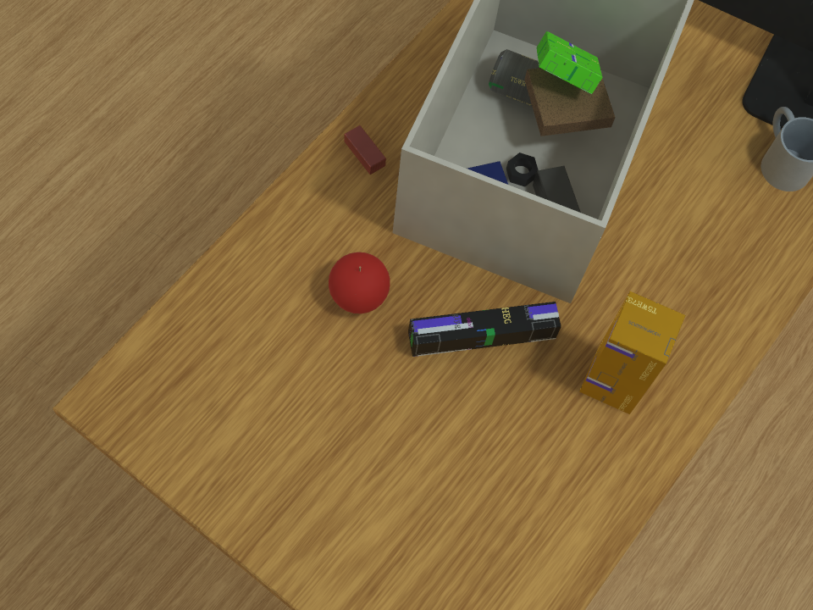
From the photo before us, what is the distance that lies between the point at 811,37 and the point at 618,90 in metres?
0.274

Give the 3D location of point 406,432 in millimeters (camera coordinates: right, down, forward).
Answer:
(-1, 162, 1515)

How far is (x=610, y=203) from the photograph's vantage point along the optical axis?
141.5 cm

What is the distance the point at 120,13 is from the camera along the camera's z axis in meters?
2.722

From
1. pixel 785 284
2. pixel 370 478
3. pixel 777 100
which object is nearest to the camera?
pixel 370 478

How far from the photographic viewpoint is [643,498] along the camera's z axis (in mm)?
1499

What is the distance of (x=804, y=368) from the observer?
8.094 ft

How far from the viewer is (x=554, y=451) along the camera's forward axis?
151.7cm

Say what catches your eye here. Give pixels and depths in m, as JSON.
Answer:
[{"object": "nut", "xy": [522, 162], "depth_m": 1.671}]

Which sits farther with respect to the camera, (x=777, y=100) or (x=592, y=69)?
(x=777, y=100)

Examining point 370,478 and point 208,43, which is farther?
point 208,43

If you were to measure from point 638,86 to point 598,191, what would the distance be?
0.625ft

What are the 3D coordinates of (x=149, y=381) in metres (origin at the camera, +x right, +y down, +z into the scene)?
(-0.328, 0.098, 1.522)

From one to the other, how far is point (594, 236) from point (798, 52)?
1.918 feet

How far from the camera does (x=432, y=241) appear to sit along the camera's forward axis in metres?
1.603

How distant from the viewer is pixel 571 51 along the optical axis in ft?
5.235

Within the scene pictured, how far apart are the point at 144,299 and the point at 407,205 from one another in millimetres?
1053

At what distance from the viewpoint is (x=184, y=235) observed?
250.5 centimetres
